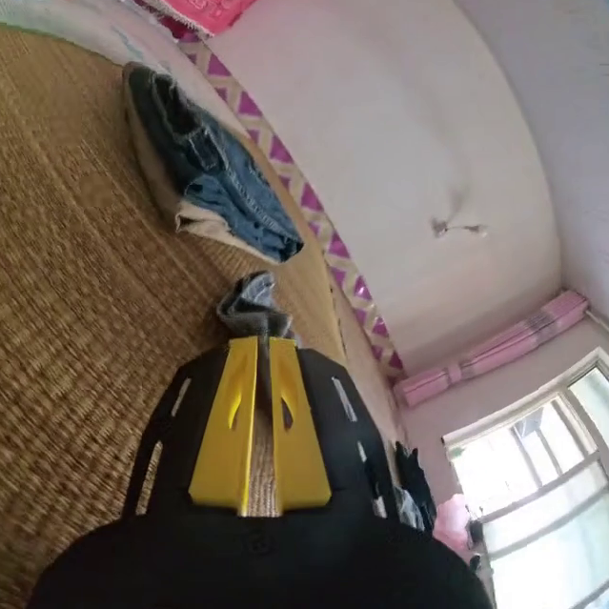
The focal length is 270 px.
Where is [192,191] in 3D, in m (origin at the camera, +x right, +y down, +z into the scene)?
(-0.180, -0.193, 0.400)

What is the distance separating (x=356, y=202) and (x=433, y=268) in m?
1.33

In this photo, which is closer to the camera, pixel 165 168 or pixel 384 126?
pixel 165 168

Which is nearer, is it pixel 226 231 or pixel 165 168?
pixel 165 168

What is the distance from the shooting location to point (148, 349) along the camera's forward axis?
260 millimetres

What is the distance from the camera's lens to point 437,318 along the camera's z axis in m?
3.71

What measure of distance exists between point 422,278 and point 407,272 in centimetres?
24.7

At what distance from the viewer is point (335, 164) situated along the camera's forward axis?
2871mm

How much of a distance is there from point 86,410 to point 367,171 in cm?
331.6

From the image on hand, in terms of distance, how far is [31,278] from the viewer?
16.2 centimetres

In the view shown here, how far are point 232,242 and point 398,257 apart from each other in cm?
312.8

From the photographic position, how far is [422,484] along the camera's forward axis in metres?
1.39

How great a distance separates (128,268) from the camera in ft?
0.94

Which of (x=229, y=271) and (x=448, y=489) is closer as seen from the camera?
(x=229, y=271)

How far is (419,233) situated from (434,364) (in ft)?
6.84

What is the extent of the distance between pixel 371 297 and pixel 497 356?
2074 mm

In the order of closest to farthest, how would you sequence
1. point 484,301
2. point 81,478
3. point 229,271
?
point 81,478, point 229,271, point 484,301

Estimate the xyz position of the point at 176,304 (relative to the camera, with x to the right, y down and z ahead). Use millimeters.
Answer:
(-176, -3, 343)

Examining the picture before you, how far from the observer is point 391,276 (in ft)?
11.41

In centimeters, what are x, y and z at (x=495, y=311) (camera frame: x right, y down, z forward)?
(294.6, 2.0, 360.1)

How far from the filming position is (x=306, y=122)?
2.65 m

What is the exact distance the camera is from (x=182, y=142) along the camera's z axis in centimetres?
36.2

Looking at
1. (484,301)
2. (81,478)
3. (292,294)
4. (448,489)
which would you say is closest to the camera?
(81,478)
